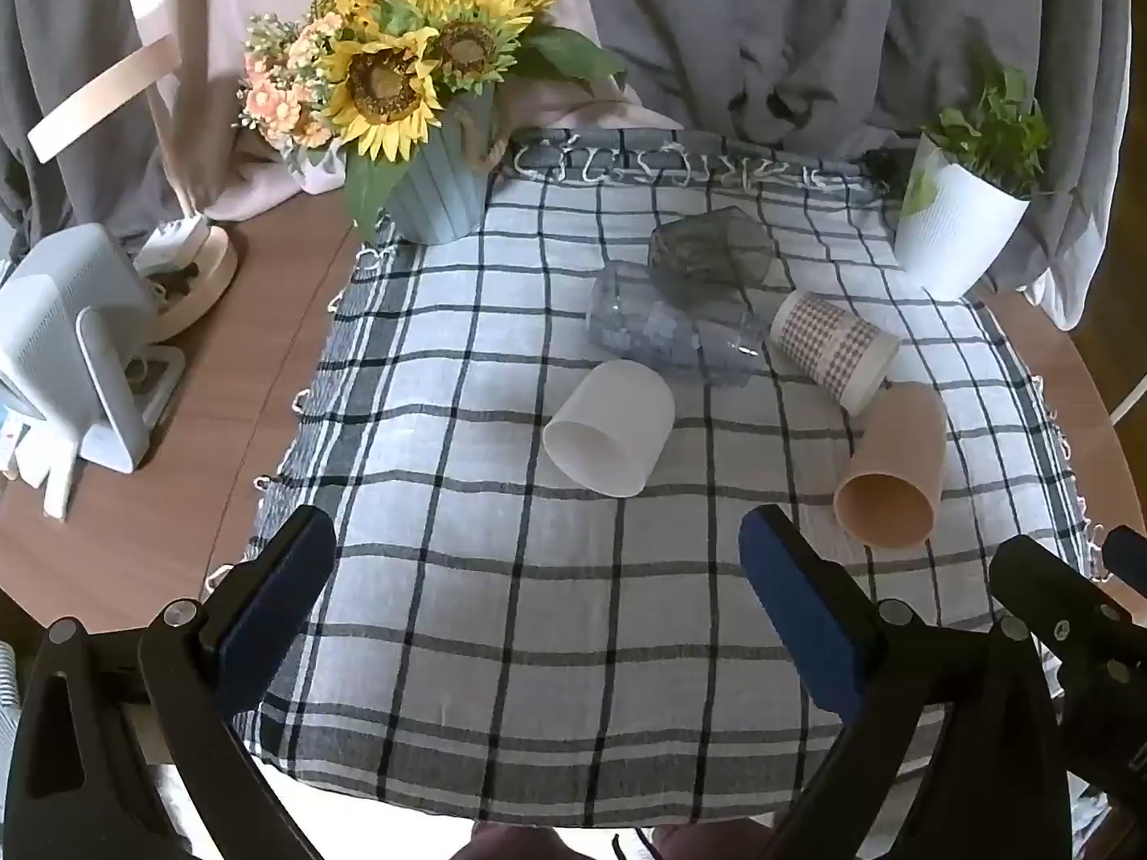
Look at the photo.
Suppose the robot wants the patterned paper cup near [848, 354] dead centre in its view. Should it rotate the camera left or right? Right
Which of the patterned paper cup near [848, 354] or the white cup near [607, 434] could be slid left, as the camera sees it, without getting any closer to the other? The white cup
